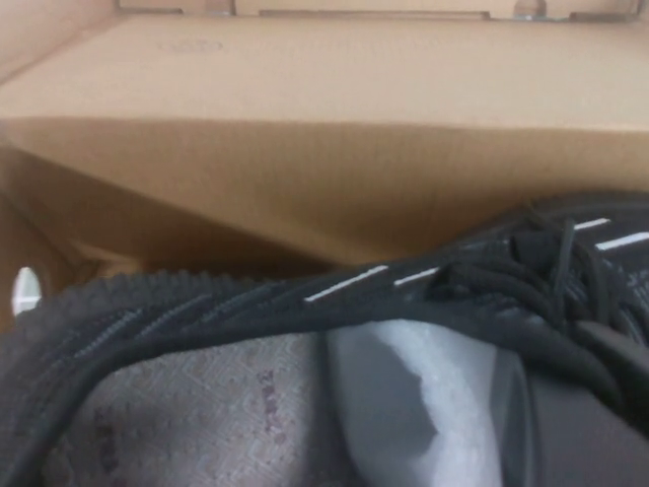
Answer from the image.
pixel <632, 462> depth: 7.0 centimetres
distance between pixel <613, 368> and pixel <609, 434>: 2.3 centimetres
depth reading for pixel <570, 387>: 9.0 centimetres
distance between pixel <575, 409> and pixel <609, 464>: 1.4 centimetres
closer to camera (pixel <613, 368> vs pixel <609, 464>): Pixel <609, 464>
